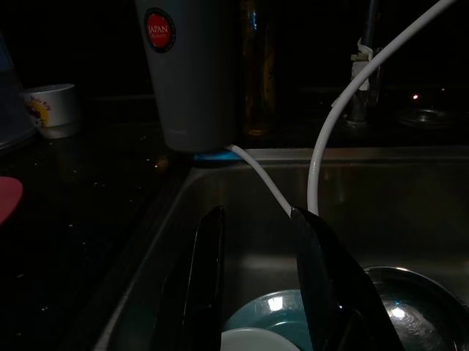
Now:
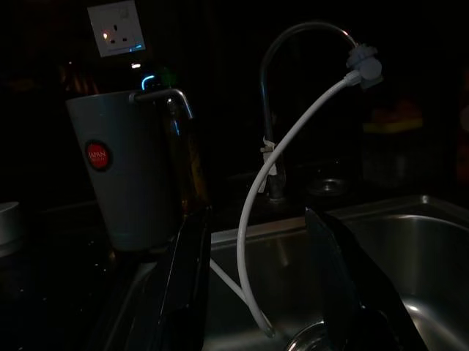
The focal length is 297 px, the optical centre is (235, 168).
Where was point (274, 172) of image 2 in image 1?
[365, 88]
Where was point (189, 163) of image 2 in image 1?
[261, 61]
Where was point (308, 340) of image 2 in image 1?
hidden
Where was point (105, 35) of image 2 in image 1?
out of view
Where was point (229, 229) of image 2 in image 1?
[294, 147]
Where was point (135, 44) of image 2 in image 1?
out of view
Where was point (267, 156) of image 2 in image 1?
[359, 66]
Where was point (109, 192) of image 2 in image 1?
[167, 81]
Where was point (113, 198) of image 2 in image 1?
[172, 88]
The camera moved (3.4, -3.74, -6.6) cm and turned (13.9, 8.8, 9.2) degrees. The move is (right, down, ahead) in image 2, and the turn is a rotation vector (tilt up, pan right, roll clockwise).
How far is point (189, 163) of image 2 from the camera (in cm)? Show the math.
In image 1: (261, 61)
Lens distortion: small
With the camera's turn undone = (261, 61) rotated by (-13.9, -8.8, -9.2) degrees = (204, 138)
Shift in y = 138 - 163 = -25 px
Pixels from centre = 138 - 168 = -30 px
Depth = (focal length * move down - pixels from centre * move ahead) / shift = (297 * (-3.74) - (-30) * (-6.6)) / (-25) = (-1110.78 - 198) / (-25) = -1308.78 / (-25) = 52.4 cm
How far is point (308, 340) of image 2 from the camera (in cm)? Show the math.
In image 1: hidden, so can't triangulate
Estimated depth ≈ 42.3 cm
